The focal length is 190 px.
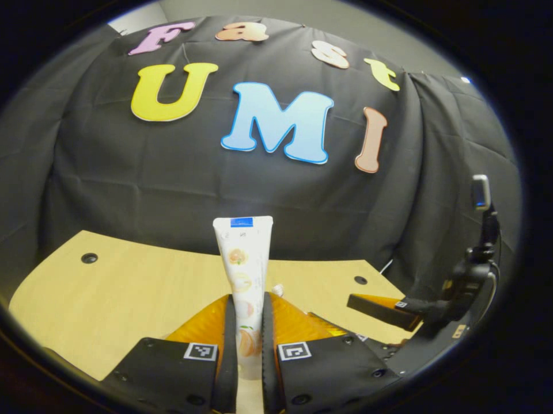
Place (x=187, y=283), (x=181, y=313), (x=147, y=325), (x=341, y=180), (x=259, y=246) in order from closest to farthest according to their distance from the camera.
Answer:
(x=259, y=246)
(x=147, y=325)
(x=181, y=313)
(x=187, y=283)
(x=341, y=180)

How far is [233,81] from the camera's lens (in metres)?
0.568

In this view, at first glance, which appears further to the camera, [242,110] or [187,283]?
[242,110]

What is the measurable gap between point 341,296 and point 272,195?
0.497 meters

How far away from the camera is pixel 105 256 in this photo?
360mm

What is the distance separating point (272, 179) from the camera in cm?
72.2

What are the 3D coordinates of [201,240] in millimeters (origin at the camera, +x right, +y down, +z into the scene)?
(-317, 161, 726)

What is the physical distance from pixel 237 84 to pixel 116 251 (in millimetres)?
834

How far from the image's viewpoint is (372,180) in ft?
2.698

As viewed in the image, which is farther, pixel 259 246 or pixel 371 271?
pixel 371 271

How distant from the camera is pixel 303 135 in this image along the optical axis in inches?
27.60

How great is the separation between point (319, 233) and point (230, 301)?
2.512 feet

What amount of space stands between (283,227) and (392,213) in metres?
0.654

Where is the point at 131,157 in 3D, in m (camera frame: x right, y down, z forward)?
(-0.577, -0.238, 0.552)

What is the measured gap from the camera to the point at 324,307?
16.64 inches

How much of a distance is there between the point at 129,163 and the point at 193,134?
30.2cm

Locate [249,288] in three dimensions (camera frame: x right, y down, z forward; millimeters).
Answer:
(-16, 59, 106)

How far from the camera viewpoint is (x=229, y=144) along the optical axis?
647mm

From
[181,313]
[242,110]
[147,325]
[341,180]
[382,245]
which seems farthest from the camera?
[382,245]

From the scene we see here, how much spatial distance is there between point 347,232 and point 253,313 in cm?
86.2

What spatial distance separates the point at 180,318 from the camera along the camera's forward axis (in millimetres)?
272

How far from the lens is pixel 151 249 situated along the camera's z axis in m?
0.497

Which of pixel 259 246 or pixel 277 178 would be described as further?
pixel 277 178
